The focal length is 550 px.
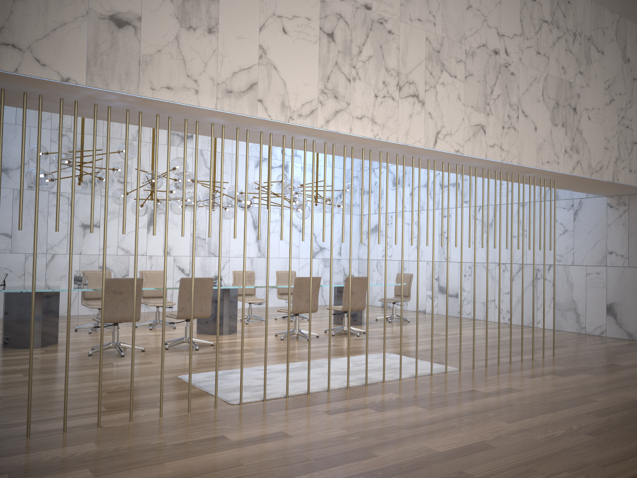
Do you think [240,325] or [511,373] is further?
[240,325]

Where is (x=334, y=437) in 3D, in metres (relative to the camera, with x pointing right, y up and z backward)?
(0.12, -1.46, -4.06)

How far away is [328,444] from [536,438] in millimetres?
1581

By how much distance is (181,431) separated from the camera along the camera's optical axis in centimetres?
411

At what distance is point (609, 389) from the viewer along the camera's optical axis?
18.8 feet

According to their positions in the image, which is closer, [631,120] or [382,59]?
[382,59]

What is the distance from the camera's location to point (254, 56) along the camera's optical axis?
15.4 feet

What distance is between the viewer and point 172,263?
40.9 feet

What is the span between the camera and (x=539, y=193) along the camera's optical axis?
11.0 metres

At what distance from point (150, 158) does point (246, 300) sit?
4118 millimetres

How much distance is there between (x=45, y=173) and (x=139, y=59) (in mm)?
4097

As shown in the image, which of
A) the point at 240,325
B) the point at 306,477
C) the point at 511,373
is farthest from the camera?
the point at 240,325

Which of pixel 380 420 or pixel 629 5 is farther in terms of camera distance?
pixel 629 5

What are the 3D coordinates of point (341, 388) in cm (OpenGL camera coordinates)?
(23, -150, -555)

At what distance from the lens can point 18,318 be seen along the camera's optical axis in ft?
24.4

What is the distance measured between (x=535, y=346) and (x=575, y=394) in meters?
3.15

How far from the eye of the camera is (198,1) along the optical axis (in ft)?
14.5

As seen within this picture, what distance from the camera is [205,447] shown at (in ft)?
12.4

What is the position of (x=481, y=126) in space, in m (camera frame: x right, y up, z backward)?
(1.88, 1.30, -6.37)

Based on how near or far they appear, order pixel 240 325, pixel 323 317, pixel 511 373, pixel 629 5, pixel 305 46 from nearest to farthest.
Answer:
pixel 305 46, pixel 511 373, pixel 629 5, pixel 240 325, pixel 323 317

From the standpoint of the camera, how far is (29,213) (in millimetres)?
10843

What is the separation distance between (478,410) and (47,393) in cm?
394

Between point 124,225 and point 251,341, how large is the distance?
14.7 ft
